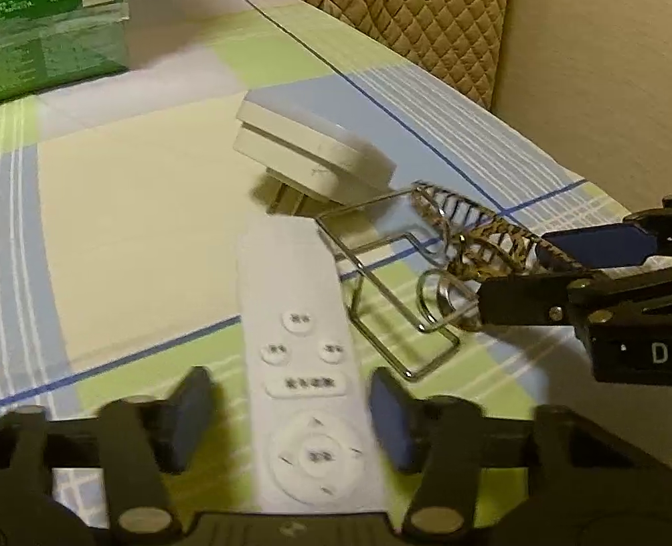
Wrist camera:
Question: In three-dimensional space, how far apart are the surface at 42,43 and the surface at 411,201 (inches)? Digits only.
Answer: 10.6

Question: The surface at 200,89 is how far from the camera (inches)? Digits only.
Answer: 12.5

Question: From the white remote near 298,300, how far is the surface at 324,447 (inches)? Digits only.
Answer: 2.2

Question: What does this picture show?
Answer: A gripper is closing in on a white remote on a checked tablecloth, with a white plug-in device and a bent metal wire item beside it.

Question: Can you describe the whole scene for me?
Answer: A table is covered with a plaid cloth in pale yellow, green, blue and white, and on it lie a white remote, a white device with plug prongs, a wire object and a springy patterned item. Dark gripper fingers reach in from the bottom, and another black gripper-like tool comes in from the right. A green translucent container sits at the upper left, and a quilted tan surface and a plain beige one are visible at the back.

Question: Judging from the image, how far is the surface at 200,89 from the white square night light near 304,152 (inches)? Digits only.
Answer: 6.4

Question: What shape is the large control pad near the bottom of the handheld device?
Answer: It is round, like a ring with a smaller circular button in its center.

